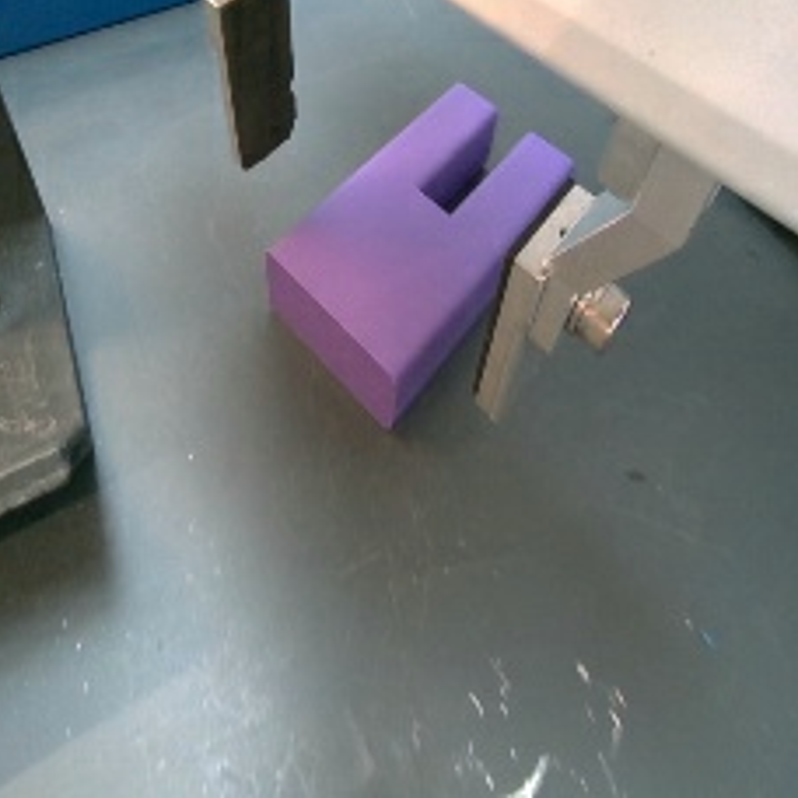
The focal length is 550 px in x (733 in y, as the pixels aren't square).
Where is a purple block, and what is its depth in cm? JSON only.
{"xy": [379, 281], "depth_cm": 16.2}
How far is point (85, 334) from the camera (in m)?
0.17
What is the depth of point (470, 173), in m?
0.21
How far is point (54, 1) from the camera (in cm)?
23.9
